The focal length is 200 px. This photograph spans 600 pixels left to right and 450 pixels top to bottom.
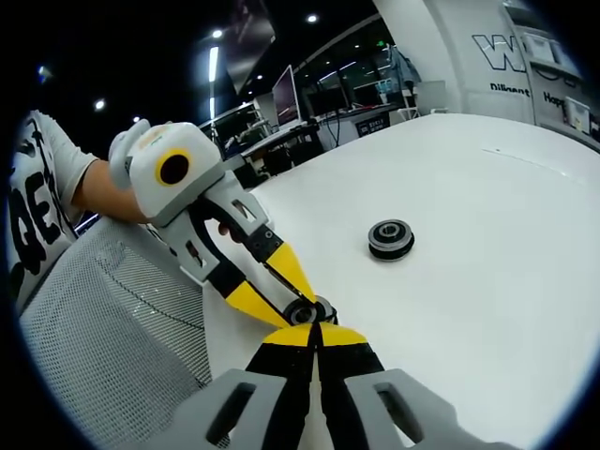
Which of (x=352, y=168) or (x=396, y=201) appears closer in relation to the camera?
(x=396, y=201)

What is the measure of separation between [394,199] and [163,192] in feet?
0.85

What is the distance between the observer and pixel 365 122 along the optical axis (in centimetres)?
184.6

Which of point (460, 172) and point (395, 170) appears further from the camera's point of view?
point (395, 170)

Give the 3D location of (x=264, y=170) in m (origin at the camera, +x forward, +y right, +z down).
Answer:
(3.645, -0.848, -1.163)

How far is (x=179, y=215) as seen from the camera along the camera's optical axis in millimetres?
140

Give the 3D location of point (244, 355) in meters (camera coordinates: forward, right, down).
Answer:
(0.138, -0.055, 0.106)

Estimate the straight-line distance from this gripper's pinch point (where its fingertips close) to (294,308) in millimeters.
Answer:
21

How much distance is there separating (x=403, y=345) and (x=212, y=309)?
201 millimetres

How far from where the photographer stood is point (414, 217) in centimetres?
20.2

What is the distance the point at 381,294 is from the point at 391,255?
0.04m

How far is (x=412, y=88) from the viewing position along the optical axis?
5.331 feet

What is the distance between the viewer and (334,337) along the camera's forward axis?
0.09 meters

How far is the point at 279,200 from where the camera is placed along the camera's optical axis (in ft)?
1.31

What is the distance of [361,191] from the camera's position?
30.1cm

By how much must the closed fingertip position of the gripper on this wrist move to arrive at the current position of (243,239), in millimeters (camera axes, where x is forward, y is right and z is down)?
(19, -54, -55)

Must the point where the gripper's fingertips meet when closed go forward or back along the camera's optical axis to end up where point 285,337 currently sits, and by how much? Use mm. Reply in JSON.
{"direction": "back", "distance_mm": 38}

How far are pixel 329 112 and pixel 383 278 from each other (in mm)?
2726

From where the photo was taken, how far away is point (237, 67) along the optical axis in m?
0.64

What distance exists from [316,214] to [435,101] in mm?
2274

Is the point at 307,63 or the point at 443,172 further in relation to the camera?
the point at 307,63

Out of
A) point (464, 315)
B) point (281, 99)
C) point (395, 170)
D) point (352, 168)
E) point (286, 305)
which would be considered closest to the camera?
point (464, 315)

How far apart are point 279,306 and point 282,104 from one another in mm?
858

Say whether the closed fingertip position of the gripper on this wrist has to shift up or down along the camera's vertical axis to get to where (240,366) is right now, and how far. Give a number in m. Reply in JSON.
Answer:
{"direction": "down", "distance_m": 0.051}

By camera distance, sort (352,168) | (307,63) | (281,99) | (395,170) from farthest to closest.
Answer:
(307,63)
(281,99)
(352,168)
(395,170)

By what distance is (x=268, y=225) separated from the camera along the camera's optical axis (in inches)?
6.05

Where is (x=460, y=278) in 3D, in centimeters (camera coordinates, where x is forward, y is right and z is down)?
(12.0, 12.0, 3.8)
